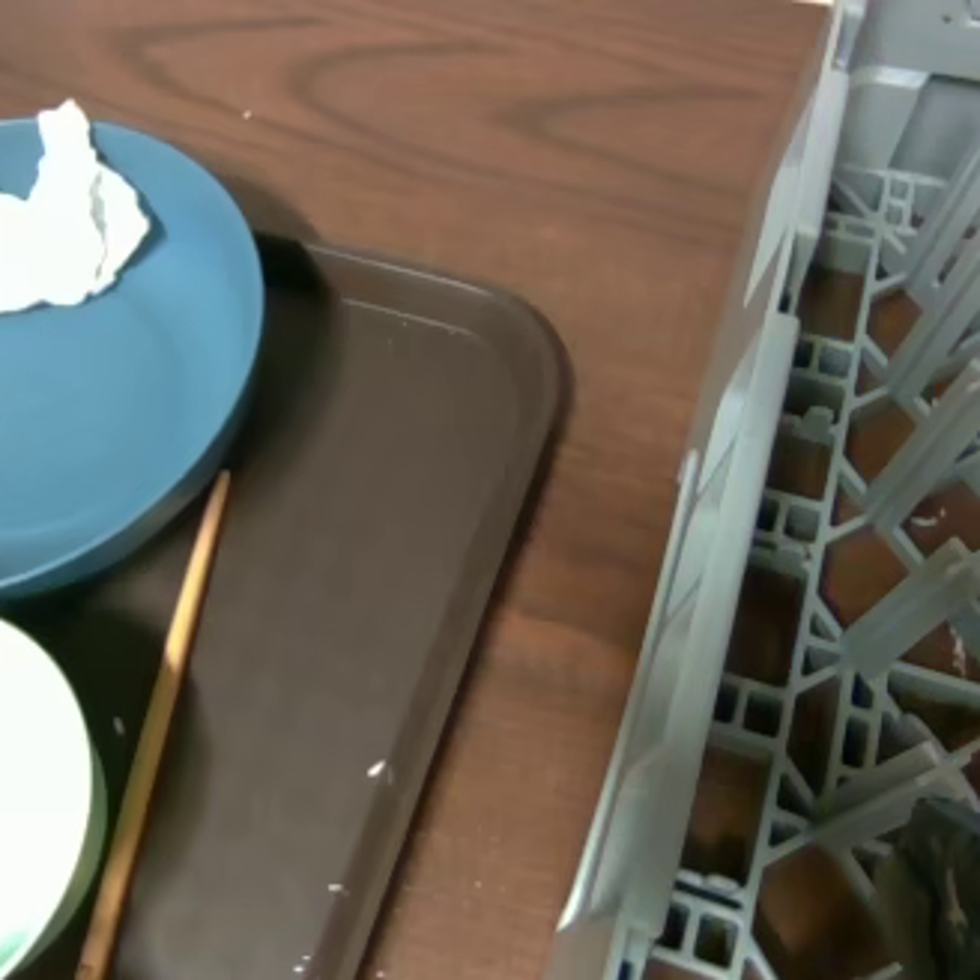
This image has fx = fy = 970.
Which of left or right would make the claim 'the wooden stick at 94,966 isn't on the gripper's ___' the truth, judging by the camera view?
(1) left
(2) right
2
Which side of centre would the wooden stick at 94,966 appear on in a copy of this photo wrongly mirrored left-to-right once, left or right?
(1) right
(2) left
1
